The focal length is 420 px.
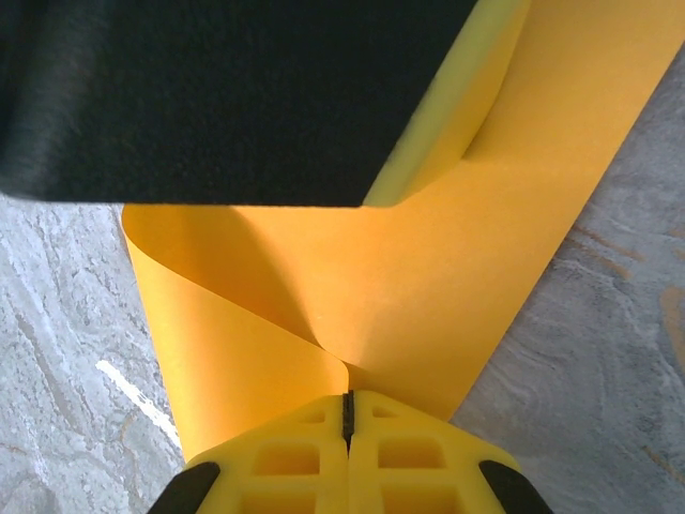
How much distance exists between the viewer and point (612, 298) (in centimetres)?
7.6

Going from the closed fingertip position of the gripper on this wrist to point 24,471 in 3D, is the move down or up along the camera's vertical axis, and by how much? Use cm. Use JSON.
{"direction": "down", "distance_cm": 4.1}

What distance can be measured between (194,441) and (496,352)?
80mm

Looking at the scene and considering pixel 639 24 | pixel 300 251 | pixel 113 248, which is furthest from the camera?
pixel 113 248

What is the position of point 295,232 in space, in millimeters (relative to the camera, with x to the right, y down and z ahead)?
(-11, -6, 99)

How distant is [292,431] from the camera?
0.241 feet

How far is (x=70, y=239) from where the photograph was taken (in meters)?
0.130

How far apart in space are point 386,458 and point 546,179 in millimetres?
59

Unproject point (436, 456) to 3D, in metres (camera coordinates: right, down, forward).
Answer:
(0.015, 0.033, 0.069)

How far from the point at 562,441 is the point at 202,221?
0.095 metres

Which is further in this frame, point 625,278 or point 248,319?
point 248,319

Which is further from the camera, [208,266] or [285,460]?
[208,266]

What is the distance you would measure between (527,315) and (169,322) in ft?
0.277

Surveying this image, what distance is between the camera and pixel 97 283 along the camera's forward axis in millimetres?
127

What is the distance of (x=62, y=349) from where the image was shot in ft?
0.444

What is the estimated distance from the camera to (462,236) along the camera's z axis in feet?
0.279

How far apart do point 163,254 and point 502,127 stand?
85mm

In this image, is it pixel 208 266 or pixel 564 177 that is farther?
pixel 208 266

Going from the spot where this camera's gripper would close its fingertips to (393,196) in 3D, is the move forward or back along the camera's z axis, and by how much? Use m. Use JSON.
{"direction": "back", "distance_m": 0.041}

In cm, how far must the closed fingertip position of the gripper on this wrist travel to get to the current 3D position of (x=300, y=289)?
3.1

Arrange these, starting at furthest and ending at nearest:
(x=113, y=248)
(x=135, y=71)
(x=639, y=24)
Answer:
(x=113, y=248)
(x=639, y=24)
(x=135, y=71)

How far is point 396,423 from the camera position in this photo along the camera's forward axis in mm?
75

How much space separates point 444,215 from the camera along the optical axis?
0.281ft

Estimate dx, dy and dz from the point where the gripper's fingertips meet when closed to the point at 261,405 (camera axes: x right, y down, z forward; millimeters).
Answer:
(-21, 1, 8)

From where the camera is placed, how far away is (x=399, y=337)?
9.2cm

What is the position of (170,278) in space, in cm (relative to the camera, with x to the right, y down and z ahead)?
(-4.4, 0.5, 10.5)
